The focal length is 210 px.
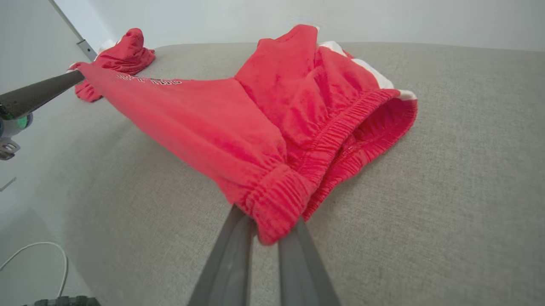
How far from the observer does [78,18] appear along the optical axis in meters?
0.920

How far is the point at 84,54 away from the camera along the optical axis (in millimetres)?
965

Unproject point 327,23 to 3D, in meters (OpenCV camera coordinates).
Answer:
(0.132, -0.359, 0.503)

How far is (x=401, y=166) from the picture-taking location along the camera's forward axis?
172 millimetres

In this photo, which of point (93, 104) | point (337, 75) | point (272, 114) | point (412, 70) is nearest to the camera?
point (337, 75)

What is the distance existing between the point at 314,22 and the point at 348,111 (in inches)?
18.71

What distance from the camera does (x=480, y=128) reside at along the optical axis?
17.8 centimetres

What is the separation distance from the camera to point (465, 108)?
195mm

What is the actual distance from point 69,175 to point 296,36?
0.398m

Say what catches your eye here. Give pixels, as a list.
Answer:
- white cable [65, 262]
- garment [255, 111]

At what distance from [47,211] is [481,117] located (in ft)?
1.707

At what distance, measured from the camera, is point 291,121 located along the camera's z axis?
18.3 centimetres

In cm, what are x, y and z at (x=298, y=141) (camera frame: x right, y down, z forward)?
(2.1, -2.3, 17.0)

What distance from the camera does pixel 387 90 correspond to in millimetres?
168

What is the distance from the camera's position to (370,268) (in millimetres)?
137

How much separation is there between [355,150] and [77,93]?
1.928 feet

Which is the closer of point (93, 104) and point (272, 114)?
point (272, 114)

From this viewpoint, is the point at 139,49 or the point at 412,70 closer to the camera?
the point at 412,70
